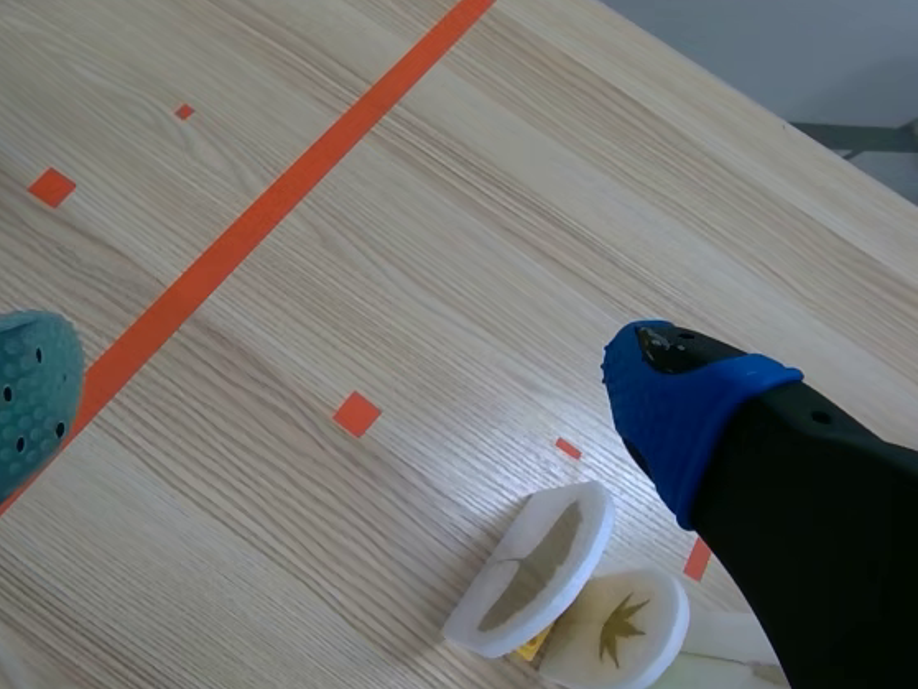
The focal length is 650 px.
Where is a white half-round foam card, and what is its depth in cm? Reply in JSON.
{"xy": [547, 554], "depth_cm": 27.3}
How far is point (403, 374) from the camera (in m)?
0.36
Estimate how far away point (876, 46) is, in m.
1.24
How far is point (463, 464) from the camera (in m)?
0.35
